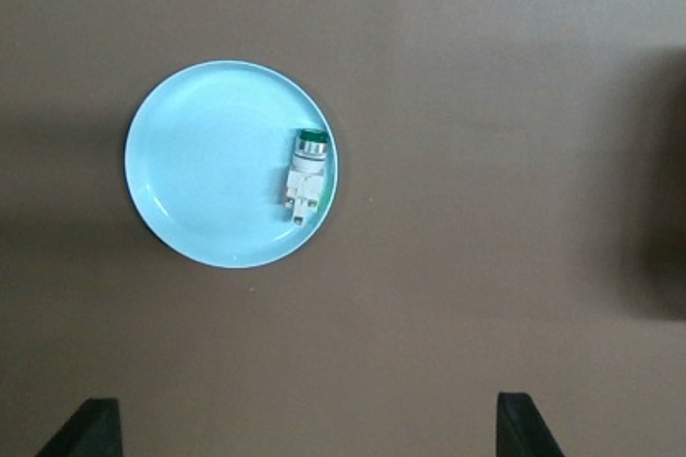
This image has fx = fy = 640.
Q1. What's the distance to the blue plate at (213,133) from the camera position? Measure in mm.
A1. Depth: 563 millimeters.

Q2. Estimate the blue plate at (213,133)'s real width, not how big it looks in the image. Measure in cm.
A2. Roughly 18.5 centimeters.

